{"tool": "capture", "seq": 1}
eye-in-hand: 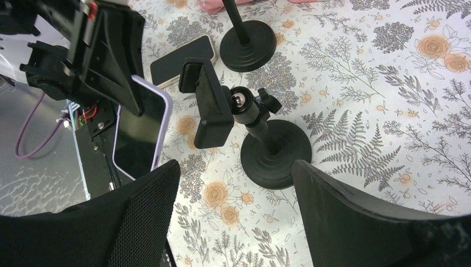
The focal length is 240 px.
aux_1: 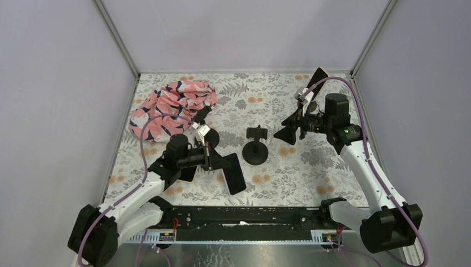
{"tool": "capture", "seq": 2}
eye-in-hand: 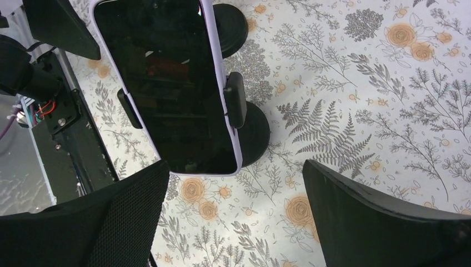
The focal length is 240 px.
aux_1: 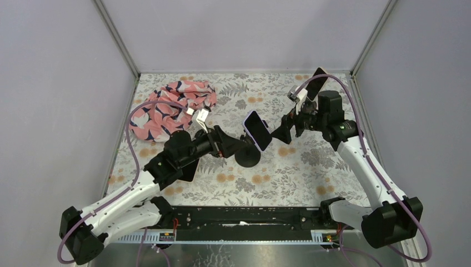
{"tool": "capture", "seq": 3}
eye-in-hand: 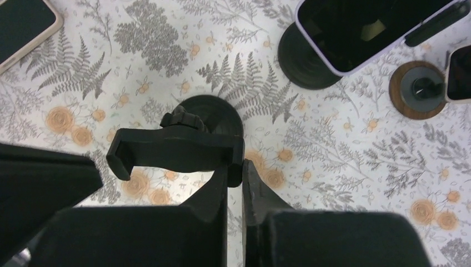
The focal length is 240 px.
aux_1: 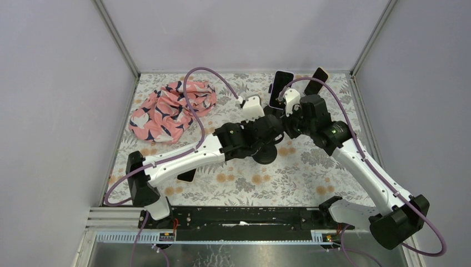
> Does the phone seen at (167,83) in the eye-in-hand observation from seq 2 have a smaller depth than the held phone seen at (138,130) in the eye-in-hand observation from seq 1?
yes
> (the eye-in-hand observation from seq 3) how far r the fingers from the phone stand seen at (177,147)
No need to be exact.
around 0.04 metres
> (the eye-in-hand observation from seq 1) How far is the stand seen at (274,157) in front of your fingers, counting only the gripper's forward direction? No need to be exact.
around 0.13 metres
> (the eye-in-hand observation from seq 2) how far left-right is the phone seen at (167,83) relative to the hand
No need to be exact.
left 0.05 metres
